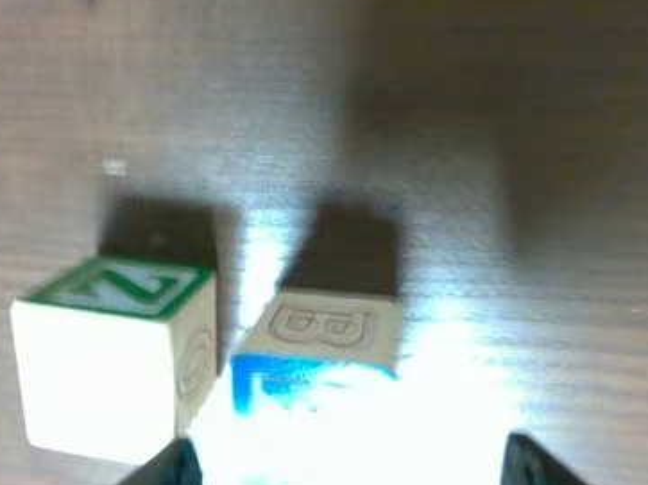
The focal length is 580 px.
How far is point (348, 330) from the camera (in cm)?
11.0
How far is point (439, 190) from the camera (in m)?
0.116
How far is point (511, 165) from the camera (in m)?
0.112
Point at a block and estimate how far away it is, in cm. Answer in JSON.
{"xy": [113, 328], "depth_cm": 10.4}
